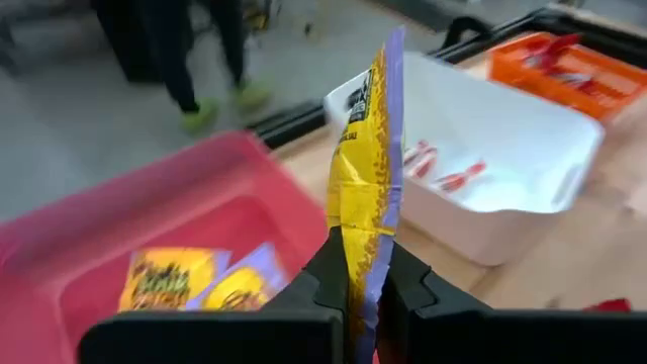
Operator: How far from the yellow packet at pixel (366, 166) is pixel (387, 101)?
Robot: approximately 1.6 cm
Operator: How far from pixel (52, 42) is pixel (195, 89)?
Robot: approximately 140.6 cm
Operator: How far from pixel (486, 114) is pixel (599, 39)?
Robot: approximately 39.9 cm
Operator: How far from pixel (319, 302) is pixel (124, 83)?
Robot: approximately 251.4 cm
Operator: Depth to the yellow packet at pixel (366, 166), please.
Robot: approximately 8.2 cm
